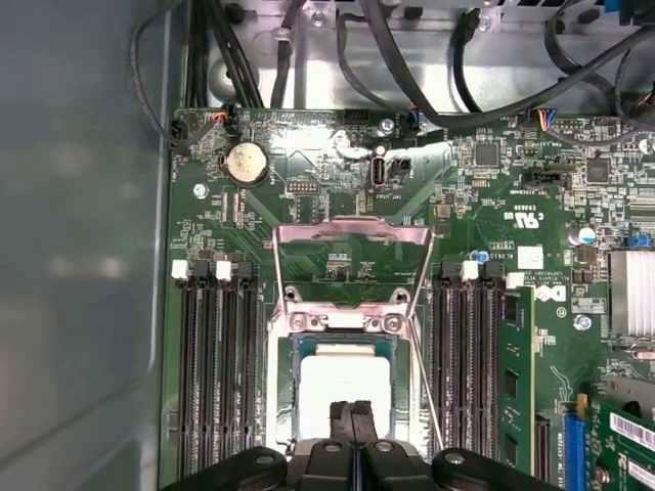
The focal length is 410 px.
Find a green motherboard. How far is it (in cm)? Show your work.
Pixel: (317, 266)
Edge pixels: (167, 297), (646, 301)
Apparent span = √((646 - 167)² + (301 - 297)²) = 479 px
Physical span ≈ 23.5 cm
Distance from the camera = focal length × physical span / apparent span = 410 × 23.5 / 479 = 20.1 cm
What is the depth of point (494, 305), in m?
0.200
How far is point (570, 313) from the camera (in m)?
0.206
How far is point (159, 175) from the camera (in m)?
0.201
